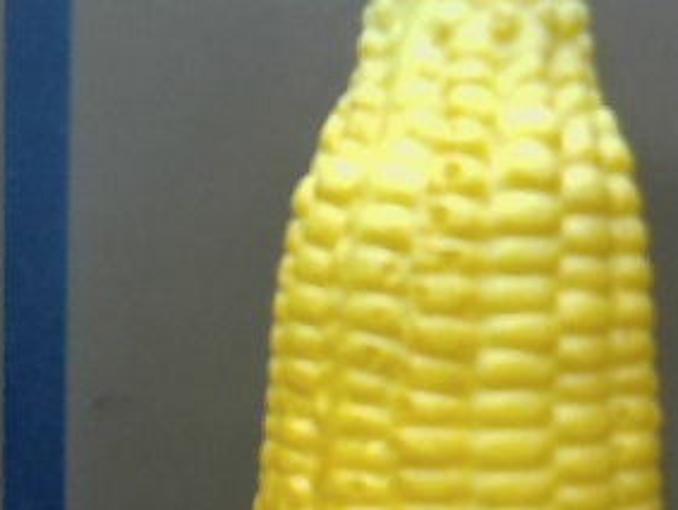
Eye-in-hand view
Camera distance of point (228, 508)? Answer in a sentence. The depth is 15.7 cm.
What's the distance to the corn seen at (468, 468) from the camera position? Answer in a sentence. The depth is 11.3 cm.
From the camera's point of view, is point (202, 25) more than 6 cm away? yep
At what distance from the camera does point (559, 63) appear? Answer in a sentence. It's roughly 11.8 cm from the lens.
How far would I have to move to get from point (228, 508) to the corn seen at (468, 468) in a straight line? Tell me briefly. Best guess: 5.4 cm.
